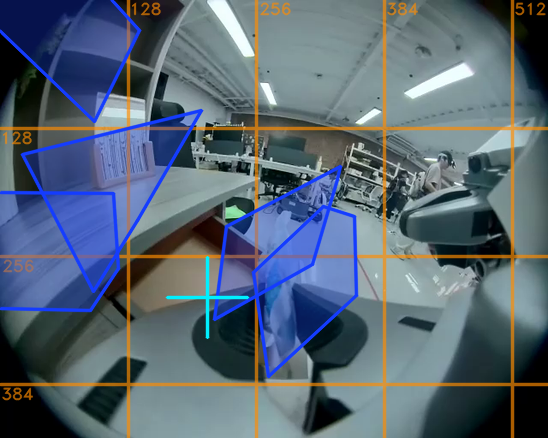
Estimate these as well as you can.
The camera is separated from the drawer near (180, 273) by sixteen centimetres.
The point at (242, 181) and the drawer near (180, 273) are eighteen centimetres apart.
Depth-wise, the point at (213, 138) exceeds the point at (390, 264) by eighty-five centimetres.
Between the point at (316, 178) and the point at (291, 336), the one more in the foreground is the point at (291, 336).
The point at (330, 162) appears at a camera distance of four hundred eight centimetres.
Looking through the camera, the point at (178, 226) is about eight centimetres away.
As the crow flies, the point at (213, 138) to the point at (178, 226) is two hundred seventy-eight centimetres.
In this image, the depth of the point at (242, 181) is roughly twenty-one centimetres.
